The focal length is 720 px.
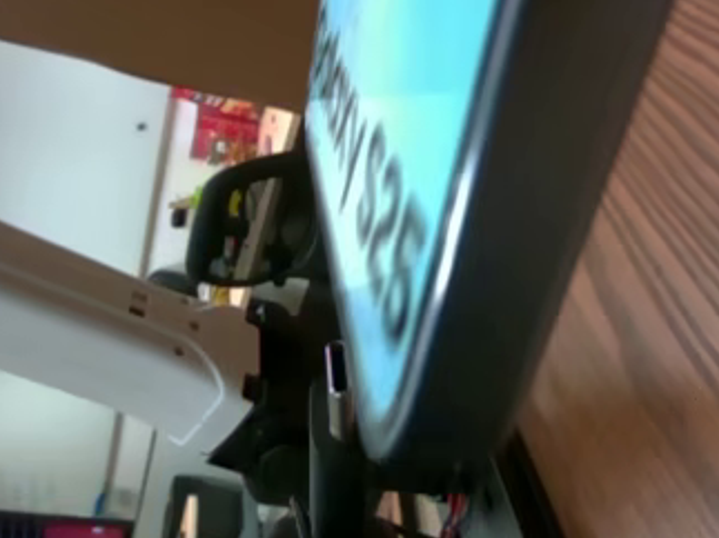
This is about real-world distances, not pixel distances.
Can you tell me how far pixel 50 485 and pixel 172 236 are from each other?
3.655 ft

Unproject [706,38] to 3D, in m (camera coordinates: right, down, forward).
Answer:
(0.152, -0.100, 0.321)

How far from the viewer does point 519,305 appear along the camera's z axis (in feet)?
0.12

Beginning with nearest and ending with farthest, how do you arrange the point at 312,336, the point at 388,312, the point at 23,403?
the point at 388,312, the point at 312,336, the point at 23,403

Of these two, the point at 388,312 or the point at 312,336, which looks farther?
the point at 312,336

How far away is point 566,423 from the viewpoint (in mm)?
369

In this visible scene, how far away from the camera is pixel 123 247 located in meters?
2.24

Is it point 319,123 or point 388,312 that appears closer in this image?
point 388,312

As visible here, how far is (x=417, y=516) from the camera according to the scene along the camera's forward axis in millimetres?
417

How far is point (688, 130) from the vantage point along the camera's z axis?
0.32 m

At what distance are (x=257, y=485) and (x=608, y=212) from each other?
225 mm

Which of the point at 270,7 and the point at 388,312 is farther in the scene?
the point at 270,7

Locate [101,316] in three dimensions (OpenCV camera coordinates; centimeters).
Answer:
(-11.5, 2.1, 31.6)

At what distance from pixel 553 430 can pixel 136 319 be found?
219mm

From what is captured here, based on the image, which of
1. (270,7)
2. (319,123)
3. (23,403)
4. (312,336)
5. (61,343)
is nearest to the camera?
(319,123)

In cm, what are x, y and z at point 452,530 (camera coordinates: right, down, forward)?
(5.1, 14.3, 39.1)

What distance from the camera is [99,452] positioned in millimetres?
2561

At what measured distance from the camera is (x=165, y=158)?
2.10m

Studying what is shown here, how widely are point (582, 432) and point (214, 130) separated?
6.028 ft

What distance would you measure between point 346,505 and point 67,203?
2271mm

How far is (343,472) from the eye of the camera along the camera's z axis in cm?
8.4

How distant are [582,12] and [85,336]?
310 mm

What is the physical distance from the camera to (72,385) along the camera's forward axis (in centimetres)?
32.4
